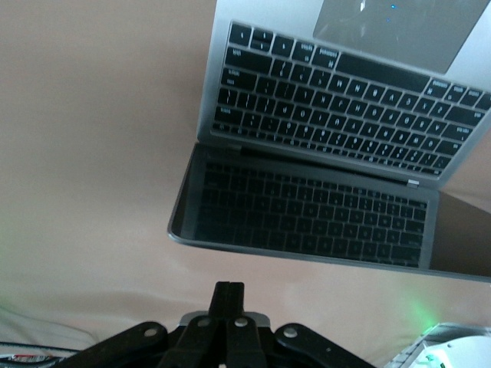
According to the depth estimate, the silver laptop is thirty-one centimetres from the camera.
